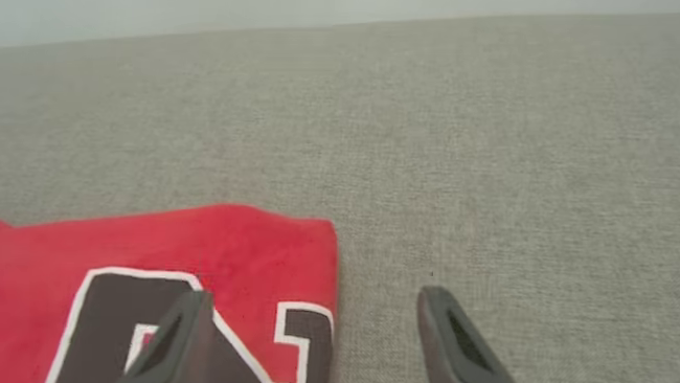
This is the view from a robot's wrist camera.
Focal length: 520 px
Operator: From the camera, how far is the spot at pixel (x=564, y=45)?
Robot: 12.1 in.
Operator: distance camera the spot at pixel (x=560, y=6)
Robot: 19.2 in.
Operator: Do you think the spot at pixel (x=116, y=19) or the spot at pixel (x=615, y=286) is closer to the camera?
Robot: The spot at pixel (x=615, y=286).
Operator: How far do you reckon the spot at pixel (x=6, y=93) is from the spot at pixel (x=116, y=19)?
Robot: 10.2 in.
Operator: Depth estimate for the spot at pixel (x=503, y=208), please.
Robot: 7.9 in.
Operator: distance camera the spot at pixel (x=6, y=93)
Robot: 13.2 in.
